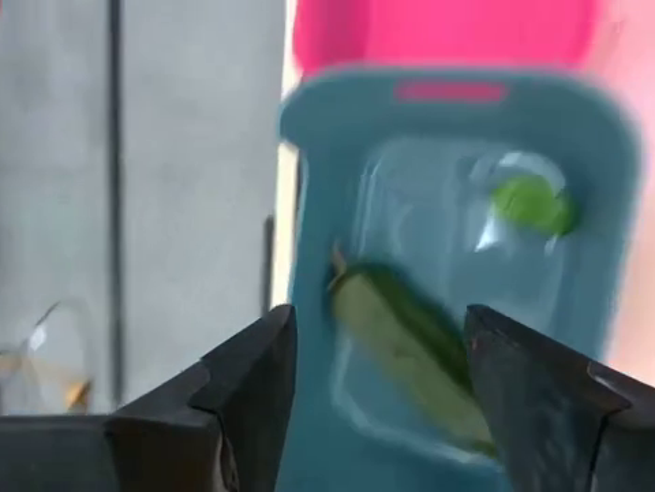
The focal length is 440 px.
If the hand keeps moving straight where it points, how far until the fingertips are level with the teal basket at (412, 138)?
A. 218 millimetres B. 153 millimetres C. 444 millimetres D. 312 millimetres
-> B
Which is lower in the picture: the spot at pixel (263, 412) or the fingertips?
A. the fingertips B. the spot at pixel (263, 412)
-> B
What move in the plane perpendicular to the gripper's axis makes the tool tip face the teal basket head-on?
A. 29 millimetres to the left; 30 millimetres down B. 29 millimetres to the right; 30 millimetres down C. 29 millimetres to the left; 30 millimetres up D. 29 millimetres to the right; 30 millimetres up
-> D
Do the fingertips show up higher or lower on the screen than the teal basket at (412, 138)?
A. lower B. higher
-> A
